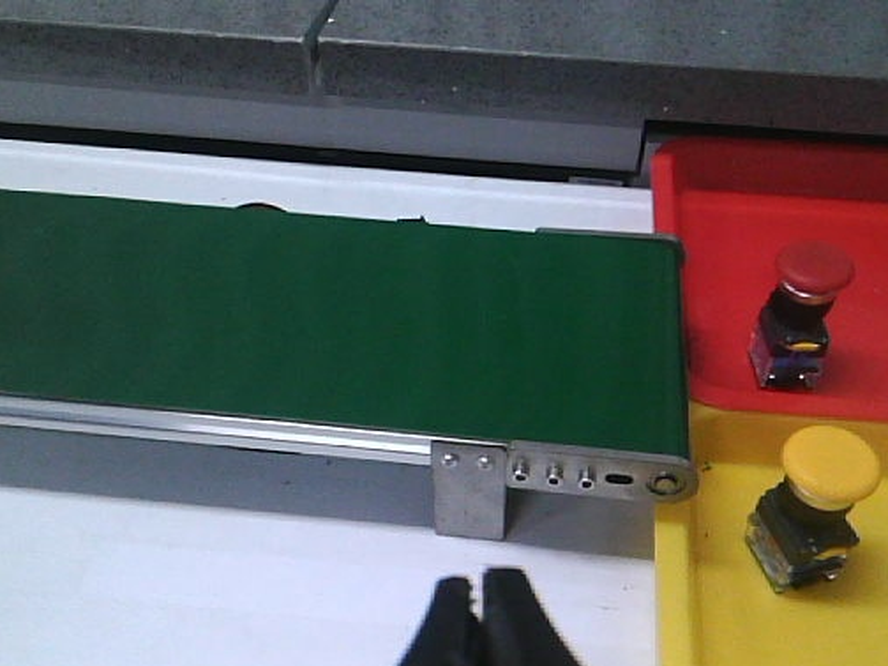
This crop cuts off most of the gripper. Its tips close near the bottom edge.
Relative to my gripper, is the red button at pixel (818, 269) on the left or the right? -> right
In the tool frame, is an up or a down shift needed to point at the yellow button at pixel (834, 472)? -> down
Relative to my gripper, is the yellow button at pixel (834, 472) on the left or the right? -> right
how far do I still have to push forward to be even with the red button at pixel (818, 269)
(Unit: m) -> 0.330
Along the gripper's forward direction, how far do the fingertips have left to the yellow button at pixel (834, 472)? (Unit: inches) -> 8.6
